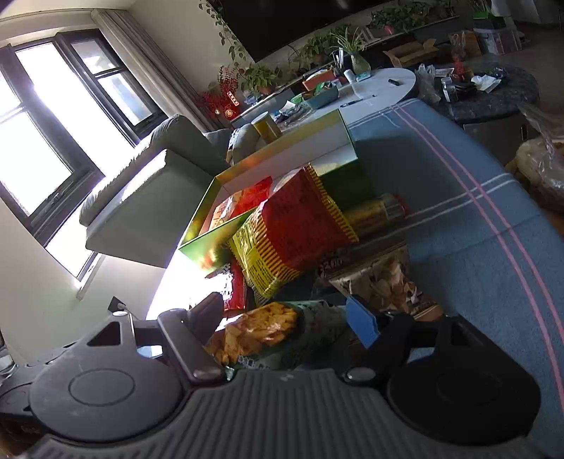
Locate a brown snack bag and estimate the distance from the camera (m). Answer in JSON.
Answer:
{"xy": [381, 282], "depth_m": 0.188}

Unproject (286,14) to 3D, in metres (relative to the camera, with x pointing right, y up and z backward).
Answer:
(0.013, 1.974, -1.741)

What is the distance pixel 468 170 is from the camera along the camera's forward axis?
9.03 inches

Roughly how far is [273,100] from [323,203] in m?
2.258

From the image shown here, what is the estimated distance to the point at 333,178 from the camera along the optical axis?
0.255m

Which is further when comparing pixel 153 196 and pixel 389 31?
pixel 389 31

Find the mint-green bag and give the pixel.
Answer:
(268, 332)

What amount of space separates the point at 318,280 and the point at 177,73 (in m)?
2.657

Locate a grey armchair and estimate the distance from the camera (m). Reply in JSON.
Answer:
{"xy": [148, 197], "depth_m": 0.647}

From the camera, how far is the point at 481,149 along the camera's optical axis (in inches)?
9.24

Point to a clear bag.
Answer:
(543, 166)

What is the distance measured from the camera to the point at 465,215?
0.656ft

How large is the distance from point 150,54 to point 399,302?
2712 mm

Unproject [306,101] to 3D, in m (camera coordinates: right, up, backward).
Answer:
(0.090, 0.554, -0.989)

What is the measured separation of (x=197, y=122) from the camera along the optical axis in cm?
214.2

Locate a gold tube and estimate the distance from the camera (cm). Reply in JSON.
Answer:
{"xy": [377, 212], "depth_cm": 24.1}

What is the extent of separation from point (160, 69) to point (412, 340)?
8.739 ft

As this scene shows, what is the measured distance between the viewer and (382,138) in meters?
0.375

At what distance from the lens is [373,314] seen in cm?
9.4

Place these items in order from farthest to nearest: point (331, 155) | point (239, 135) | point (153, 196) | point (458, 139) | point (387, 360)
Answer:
1. point (239, 135)
2. point (153, 196)
3. point (331, 155)
4. point (458, 139)
5. point (387, 360)

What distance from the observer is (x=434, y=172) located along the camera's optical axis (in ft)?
0.854

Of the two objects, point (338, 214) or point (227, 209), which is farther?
point (227, 209)
